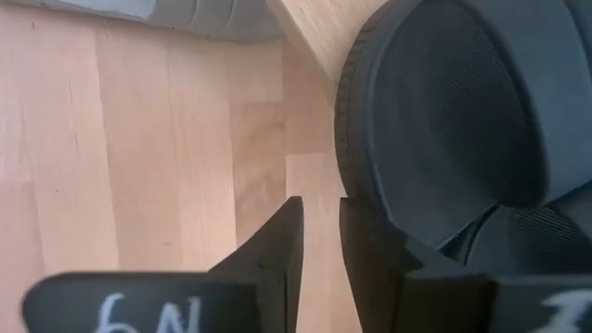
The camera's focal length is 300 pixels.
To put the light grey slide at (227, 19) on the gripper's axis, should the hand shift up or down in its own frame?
You'd move up.
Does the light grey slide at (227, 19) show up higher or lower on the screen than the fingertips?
In the picture, the light grey slide at (227, 19) appears higher than the fingertips.
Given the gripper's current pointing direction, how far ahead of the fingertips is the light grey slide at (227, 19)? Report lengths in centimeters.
Around 13.4 centimeters forward.
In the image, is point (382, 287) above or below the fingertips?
In the image, point (382, 287) is below the fingertips.
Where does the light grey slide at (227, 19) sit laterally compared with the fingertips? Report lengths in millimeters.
57 millimeters to the left, more or less.
